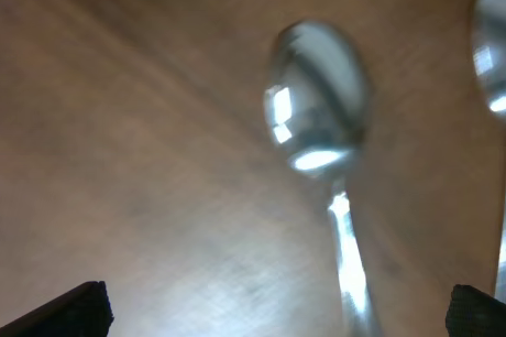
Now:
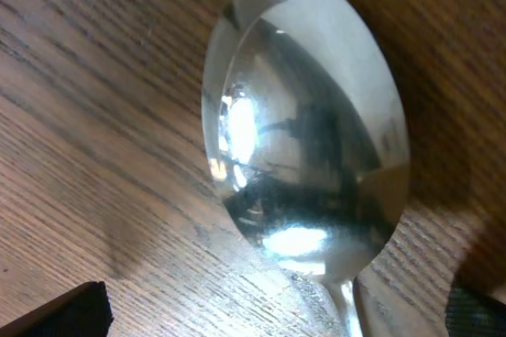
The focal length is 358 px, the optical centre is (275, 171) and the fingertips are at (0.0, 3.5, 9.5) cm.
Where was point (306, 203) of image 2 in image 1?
[317, 141]
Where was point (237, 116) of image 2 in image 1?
[279, 101]
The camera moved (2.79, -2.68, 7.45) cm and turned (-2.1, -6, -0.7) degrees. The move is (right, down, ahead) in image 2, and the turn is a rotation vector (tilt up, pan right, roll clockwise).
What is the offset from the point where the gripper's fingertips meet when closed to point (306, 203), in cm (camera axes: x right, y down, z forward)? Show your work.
In image 1: (317, 141)
Lens distortion: small
Corrected for the turn = (317, 141) rotated by (2.1, 6, 0.7) degrees = (356, 128)
Parallax in y = 128 - 203 = -75 px
Pixels from centre = 128 - 171 = -43 px
Depth = (focal length * move down - pixels from centre * move ahead) / parallax = (358 * (-2.68) - (-43) * 7.45) / (-75) = (-959.44 - (-320.35)) / (-75) = -639.09 / (-75) = 8.5 cm
Right of the camera = (x - centre x) * depth / focal length = (306 - 275) * 8.5 / 358 = 0.7 cm
Down from the camera = (y - centre y) * depth / focal length = (203 - 171) * 8.5 / 358 = 0.8 cm
From the fingertips = (right, down, depth) - fingertips = (0.7, 0.8, 8.5) - (0.0, 3.5, 9.5) = (0.7, -2.7, -1.0) cm
Would the fingertips close on that exact spot? no
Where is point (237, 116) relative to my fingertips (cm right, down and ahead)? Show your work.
In image 1: (279, 101)
Lens distortion: small
Corrected for the turn = (279, 101) rotated by (2.1, 6, 0.7) degrees = (318, 87)
Parallax in x = 318 - 237 = 81 px
Pixels from centre = 318 - 275 = 43 px
Depth = (focal length * move right - pixels from centre * move ahead) / parallax = (358 * 2.79 - 43 * 7.45) / 81 = (998.82 - 320.35) / 81 = 678.47 / 81 = 8.4 cm
Right of the camera = (x - centre x) * depth / focal length = (237 - 275) * 8.4 / 358 = -0.9 cm
Down from the camera = (y - centre y) * depth / focal length = (116 - 171) * 8.4 / 358 = -1.3 cm
From the fingertips = (right, down, depth) - fingertips = (-0.9, -1.3, 8.4) - (0.0, 3.5, 9.5) = (-0.9, -4.8, -1.1) cm
Would the fingertips close on that exact spot? no
